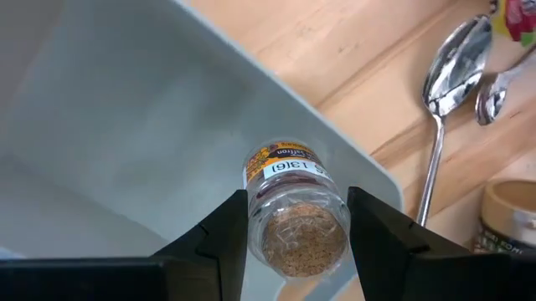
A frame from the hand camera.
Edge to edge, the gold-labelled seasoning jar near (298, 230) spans 1.3 inches.
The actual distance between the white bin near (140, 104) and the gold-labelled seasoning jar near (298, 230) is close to 5.1 inches.
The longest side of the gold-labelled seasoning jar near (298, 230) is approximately 2.3 inches.
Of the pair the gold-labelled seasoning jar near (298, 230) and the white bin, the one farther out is the white bin.
